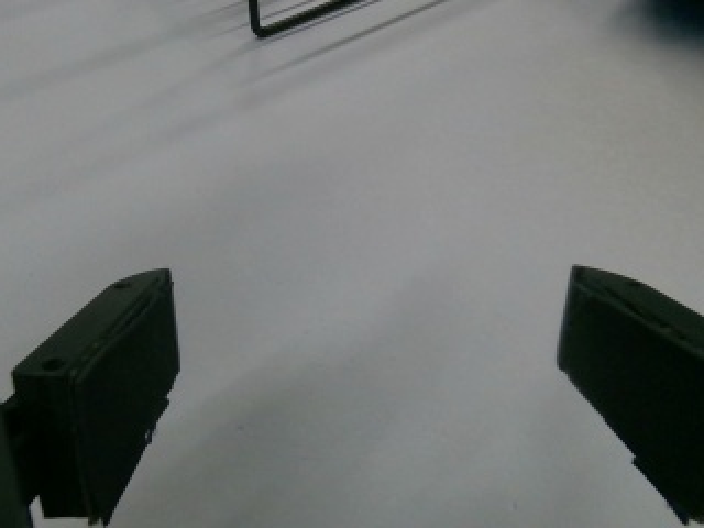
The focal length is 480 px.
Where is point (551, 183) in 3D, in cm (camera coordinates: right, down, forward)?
(7.4, -3.0, 18.4)

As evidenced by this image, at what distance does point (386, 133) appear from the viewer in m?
0.191

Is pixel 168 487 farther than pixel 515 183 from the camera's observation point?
No

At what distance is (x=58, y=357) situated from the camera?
0.061m

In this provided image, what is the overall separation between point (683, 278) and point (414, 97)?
119mm

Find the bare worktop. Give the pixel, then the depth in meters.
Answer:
(344, 199), 0.170 meters

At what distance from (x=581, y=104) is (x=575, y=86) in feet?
0.040

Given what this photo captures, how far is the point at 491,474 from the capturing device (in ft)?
0.402

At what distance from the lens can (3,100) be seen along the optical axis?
0.181 meters

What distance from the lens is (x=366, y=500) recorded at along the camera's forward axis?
11.6 centimetres

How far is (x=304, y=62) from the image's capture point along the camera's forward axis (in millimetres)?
213

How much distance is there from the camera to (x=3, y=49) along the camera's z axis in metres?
0.200

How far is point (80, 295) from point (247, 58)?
13.1 cm

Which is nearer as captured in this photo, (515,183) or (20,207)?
(20,207)

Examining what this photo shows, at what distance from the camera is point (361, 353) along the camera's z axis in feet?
0.450

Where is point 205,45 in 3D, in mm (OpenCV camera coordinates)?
(-68, -101, 214)

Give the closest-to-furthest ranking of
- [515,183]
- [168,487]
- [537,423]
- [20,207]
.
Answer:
[168,487], [537,423], [20,207], [515,183]

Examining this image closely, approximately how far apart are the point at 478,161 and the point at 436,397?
3.81 inches
